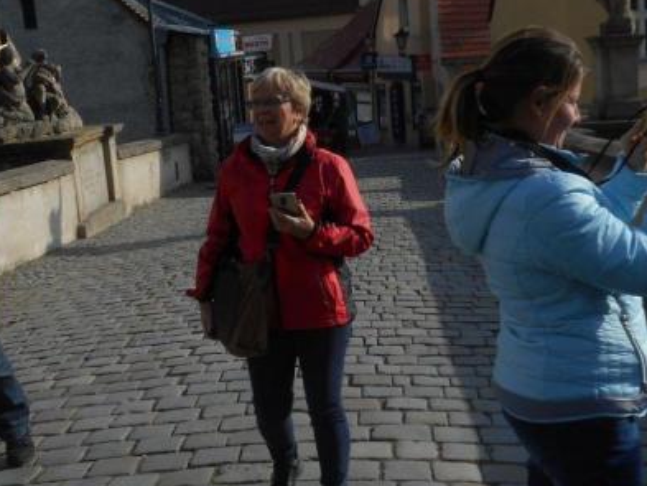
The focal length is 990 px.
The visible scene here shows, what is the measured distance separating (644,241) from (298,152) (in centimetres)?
168

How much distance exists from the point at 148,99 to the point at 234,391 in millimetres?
19703

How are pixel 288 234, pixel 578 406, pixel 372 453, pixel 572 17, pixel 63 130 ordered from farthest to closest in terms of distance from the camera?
pixel 572 17
pixel 63 130
pixel 372 453
pixel 288 234
pixel 578 406

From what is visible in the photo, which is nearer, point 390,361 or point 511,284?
point 511,284

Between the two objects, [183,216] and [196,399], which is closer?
[196,399]

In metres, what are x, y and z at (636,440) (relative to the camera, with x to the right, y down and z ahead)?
(0.71, 0.45, 2.25)

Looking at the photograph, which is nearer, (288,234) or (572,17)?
(288,234)

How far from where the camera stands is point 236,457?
4.44 metres

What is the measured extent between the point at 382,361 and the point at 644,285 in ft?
12.9

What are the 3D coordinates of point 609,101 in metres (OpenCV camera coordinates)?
(3.93, -1.94, 13.34)

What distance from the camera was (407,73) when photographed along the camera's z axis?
29945 millimetres

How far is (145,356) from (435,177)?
37.8ft

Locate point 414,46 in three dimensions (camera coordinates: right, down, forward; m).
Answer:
(2.89, -6.26, 31.35)

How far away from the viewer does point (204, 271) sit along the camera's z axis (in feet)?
12.2

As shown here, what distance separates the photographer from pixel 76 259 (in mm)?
11026

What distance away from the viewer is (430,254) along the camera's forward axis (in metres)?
9.63

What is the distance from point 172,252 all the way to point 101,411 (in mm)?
5686

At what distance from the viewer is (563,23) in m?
23.7

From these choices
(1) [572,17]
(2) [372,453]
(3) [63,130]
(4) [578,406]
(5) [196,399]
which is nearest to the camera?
(4) [578,406]

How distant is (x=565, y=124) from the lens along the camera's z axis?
7.66ft

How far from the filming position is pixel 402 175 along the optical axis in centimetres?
1831

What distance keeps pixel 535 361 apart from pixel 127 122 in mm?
22983

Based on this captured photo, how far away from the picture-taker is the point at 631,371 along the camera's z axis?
226cm
